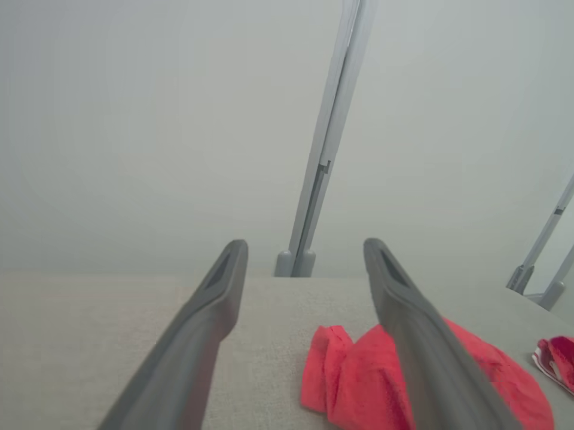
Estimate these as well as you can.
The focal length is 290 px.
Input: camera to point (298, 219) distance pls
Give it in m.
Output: Somewhere near 0.786 m.
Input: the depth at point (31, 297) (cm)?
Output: I'd say 33.6 cm.
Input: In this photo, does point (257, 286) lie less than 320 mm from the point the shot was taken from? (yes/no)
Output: No
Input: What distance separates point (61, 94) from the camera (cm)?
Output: 54.4 cm from the camera.
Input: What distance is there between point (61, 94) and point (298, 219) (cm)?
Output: Approximately 55.2 cm.
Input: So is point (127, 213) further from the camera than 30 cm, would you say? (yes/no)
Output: Yes
